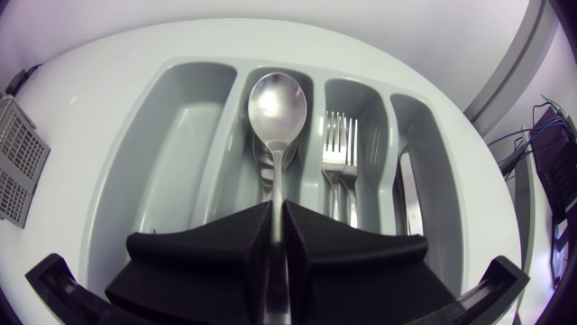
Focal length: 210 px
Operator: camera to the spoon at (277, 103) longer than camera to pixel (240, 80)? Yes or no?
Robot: No.
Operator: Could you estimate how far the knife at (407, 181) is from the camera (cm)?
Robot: Around 17.7 centimetres.
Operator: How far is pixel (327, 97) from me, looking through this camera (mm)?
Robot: About 181 millimetres.
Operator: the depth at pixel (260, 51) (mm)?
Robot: Estimated at 287 millimetres.
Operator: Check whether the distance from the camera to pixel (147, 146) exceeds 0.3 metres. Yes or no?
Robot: No.
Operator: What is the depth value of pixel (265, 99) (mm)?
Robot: 134 millimetres, roughly.
